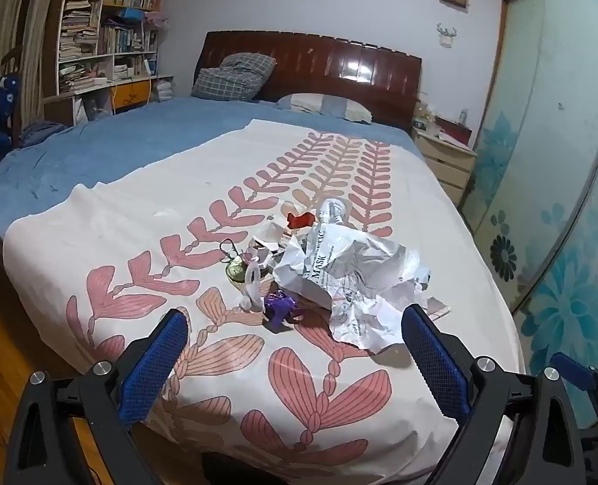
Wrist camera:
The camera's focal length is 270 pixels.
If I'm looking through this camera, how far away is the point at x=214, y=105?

57.6 in

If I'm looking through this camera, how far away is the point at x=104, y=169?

22.9 in

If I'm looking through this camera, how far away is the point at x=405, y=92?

66.4 in

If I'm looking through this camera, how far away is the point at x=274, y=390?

7.6 in

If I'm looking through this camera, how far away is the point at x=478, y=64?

57.5 in

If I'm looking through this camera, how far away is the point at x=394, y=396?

7.5 in

